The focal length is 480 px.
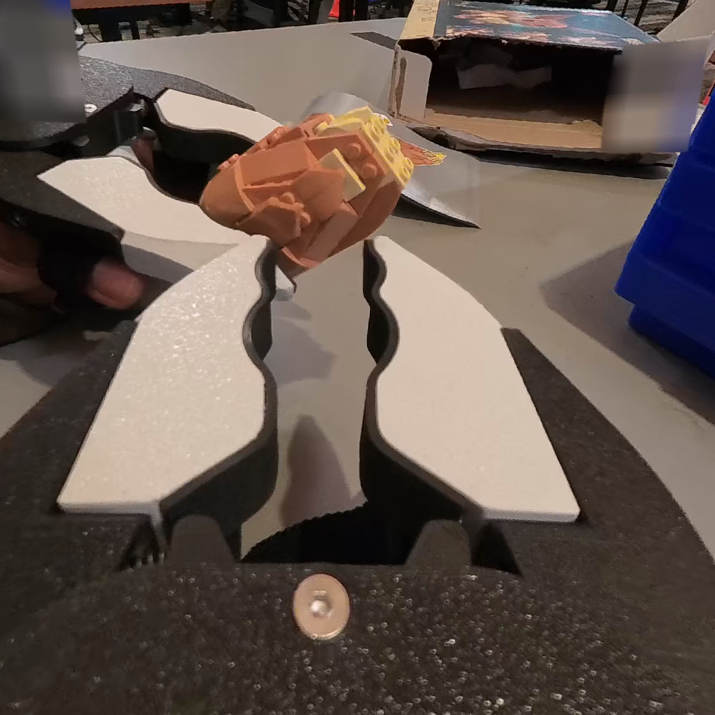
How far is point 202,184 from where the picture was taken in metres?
0.204

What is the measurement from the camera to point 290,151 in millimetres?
143

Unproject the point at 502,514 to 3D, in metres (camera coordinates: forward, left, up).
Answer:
(0.070, -0.018, -0.019)

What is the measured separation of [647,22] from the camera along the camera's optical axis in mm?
4229

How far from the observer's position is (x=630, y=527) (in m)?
0.070

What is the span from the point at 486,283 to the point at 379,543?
170 millimetres

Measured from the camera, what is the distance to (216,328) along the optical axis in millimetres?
91

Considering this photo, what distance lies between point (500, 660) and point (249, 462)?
0.038m

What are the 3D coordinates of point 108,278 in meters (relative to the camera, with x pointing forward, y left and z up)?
(0.159, 0.089, 0.029)

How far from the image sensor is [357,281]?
0.942ft

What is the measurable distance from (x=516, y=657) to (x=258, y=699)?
25mm

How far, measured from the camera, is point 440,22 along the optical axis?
1.550ft

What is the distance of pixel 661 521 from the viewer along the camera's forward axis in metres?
0.071

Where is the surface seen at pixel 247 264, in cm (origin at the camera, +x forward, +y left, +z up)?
(10.8, 2.7, 2.3)

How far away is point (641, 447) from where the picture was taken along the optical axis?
22.6cm
